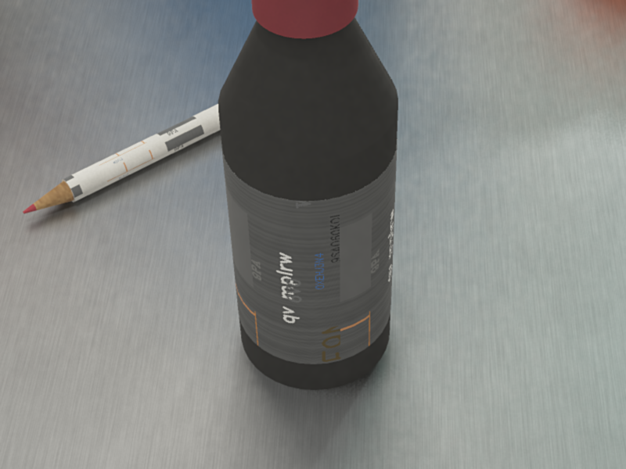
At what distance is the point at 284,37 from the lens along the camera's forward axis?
1.143ft

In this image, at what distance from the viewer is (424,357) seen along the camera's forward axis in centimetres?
45.1

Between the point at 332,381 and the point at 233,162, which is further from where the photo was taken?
the point at 332,381

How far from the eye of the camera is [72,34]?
1.916 ft

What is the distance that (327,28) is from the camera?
34.4 centimetres

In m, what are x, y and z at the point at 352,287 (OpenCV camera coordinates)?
(0.013, 0.017, 0.406)

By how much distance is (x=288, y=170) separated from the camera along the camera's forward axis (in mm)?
365

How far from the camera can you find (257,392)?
0.442 metres

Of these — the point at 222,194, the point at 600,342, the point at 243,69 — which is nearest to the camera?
the point at 243,69

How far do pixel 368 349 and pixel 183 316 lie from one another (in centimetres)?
7.4

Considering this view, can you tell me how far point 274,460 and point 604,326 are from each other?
13.2 centimetres

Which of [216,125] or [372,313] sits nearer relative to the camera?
[372,313]

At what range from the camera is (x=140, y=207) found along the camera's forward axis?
1.658 ft

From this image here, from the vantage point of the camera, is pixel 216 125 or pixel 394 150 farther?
pixel 216 125

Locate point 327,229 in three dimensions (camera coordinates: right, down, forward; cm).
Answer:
(0.4, -0.2, 38.3)

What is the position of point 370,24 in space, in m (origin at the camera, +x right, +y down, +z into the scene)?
(0.027, -0.097, 0.584)

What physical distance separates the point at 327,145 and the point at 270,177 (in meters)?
0.021

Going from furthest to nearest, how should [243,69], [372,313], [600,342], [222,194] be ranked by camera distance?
[222,194]
[600,342]
[372,313]
[243,69]

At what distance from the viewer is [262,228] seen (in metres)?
0.388

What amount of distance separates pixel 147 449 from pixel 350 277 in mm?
93

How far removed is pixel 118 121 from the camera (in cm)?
54.1

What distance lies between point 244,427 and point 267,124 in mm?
121

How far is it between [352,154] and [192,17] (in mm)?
249
